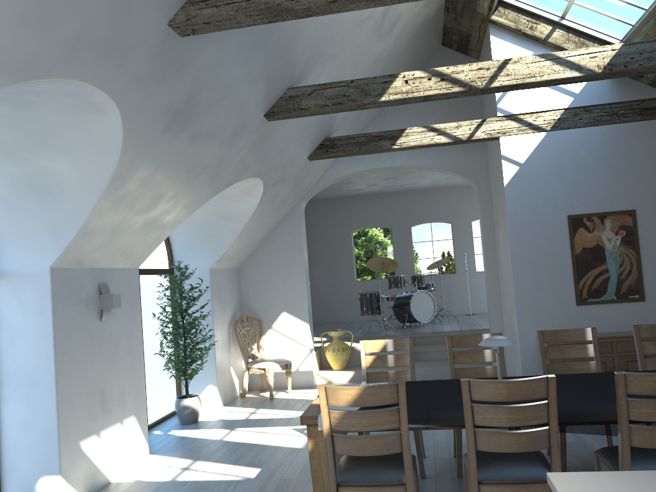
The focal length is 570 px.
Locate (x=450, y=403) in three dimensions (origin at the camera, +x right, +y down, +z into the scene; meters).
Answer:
(0.75, 0.97, 3.51)

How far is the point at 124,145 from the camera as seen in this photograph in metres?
3.83

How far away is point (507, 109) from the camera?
6760 millimetres

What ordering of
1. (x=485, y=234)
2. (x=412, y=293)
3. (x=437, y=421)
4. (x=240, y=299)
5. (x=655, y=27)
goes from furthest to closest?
1. (x=412, y=293)
2. (x=240, y=299)
3. (x=485, y=234)
4. (x=655, y=27)
5. (x=437, y=421)

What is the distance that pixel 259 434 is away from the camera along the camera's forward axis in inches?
235

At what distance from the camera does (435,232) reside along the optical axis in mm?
13278

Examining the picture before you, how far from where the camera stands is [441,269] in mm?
13219

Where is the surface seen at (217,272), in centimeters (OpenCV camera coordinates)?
(-149, 36, 766)

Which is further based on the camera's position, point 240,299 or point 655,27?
point 240,299

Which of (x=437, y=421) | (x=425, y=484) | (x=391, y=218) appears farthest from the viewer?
(x=391, y=218)

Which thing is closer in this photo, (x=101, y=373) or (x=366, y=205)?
(x=101, y=373)

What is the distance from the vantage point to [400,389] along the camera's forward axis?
295 cm

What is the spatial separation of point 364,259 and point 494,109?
6967 millimetres

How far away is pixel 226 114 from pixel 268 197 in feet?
8.25

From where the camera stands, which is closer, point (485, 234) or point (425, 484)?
point (425, 484)

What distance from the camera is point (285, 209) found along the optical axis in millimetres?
8156

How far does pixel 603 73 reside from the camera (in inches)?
187

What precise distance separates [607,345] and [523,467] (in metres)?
3.72

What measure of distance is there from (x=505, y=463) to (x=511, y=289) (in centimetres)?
405

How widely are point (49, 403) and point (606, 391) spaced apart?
3.86 meters

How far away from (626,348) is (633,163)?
6.88ft

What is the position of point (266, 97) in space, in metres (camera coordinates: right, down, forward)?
(-0.54, -1.30, 4.98)

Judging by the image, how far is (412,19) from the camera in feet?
21.1
